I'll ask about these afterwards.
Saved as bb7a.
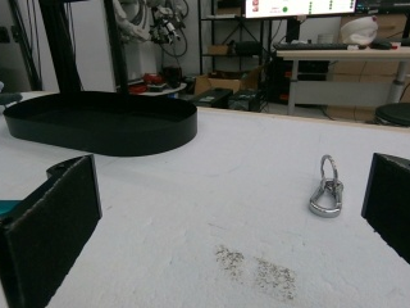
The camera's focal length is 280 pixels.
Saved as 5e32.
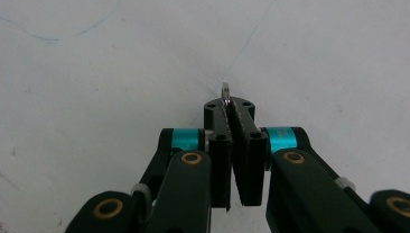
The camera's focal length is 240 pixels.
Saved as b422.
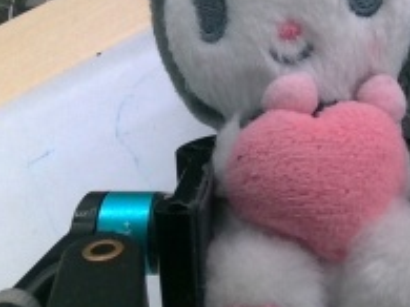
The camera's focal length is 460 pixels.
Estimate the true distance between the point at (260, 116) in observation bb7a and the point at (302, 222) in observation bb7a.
Somewhere around 25.5 centimeters.
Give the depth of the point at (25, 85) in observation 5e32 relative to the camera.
12.8 centimeters, roughly.
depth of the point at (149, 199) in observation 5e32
I'd say 6.4 centimeters.
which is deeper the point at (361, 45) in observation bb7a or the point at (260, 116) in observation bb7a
The point at (361, 45) in observation bb7a sits farther back.
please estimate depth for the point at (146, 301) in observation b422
About 6.3 centimeters from the camera.
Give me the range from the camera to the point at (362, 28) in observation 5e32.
Roughly 14.3 centimeters.
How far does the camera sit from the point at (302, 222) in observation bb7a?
Maybe 20.8 centimeters.
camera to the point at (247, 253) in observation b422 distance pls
7.7 centimeters, roughly.
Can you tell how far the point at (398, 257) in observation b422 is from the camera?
Roughly 6.8 centimeters from the viewpoint.
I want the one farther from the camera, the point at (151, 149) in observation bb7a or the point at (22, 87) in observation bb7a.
That's the point at (22, 87) in observation bb7a.
